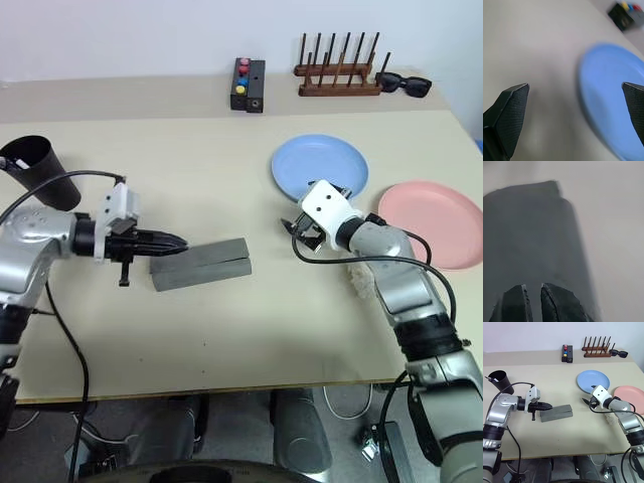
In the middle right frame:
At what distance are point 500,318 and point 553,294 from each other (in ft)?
0.057

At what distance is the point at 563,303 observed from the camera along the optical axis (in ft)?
0.259

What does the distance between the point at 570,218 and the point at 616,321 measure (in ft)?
0.203

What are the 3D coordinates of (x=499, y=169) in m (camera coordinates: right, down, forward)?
(-0.051, -0.057, 0.242)

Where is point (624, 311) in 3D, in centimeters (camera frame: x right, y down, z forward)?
(3.4, 3.9, 17.8)

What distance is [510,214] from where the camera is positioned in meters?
0.163

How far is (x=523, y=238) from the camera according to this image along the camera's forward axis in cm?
15.2

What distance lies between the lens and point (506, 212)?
16.4cm

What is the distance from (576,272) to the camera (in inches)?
5.66

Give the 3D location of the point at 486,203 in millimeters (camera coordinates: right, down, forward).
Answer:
(-43, -22, 171)

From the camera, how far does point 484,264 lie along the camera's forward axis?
5.75 inches

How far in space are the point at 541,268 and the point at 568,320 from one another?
69 millimetres

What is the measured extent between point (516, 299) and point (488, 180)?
16.9 cm

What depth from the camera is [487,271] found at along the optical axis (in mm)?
143

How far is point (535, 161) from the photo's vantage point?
0.257 m

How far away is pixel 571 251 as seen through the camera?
150 mm

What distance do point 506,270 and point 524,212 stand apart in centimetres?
3.8
